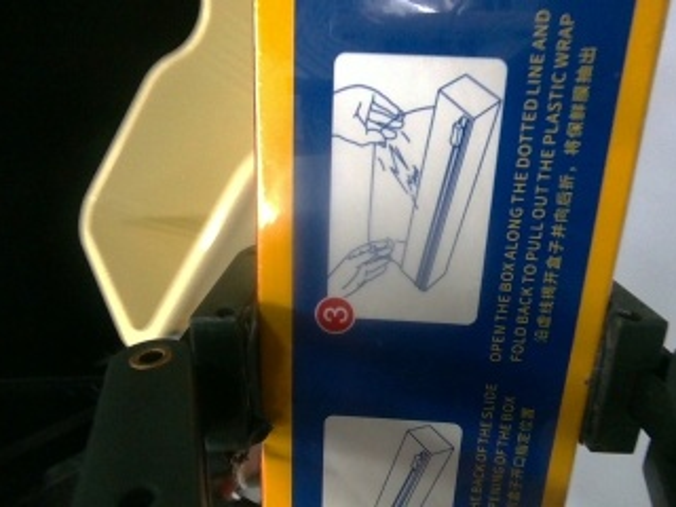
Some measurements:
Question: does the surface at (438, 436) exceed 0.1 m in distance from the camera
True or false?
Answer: false

